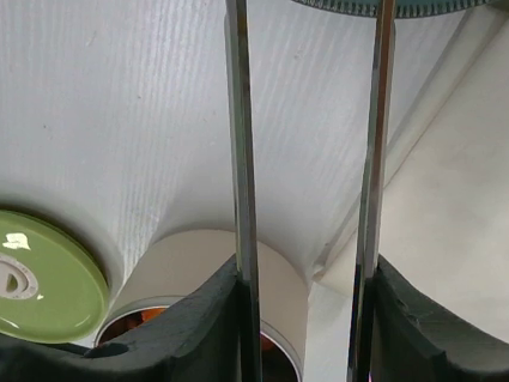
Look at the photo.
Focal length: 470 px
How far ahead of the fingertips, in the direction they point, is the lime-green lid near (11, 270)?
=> 2.9in
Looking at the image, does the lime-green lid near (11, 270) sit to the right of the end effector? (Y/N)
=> N
